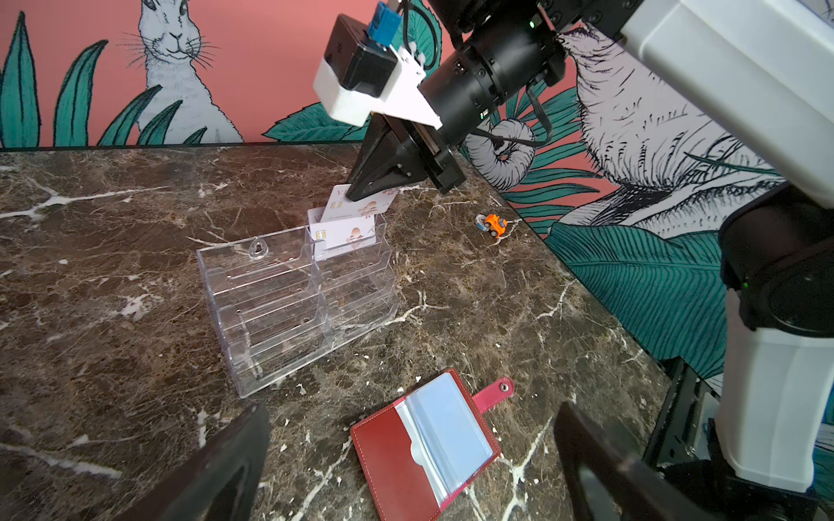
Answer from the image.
the card at column 345, row 235 forward offset from the gripper tips along the tool axis (centimetres): 26
left or right from the jaws to the card at column 345, row 235: left
